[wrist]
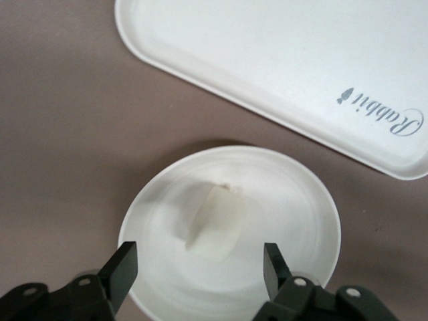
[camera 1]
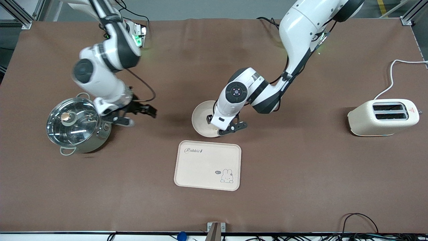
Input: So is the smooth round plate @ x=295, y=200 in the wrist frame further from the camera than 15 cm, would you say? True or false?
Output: True
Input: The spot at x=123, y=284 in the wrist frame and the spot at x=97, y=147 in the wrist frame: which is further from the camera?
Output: The spot at x=97, y=147 in the wrist frame
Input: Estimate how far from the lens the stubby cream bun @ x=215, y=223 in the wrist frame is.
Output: Approx. 20.7 cm
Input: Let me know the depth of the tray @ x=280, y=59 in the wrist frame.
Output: Approx. 20.6 cm
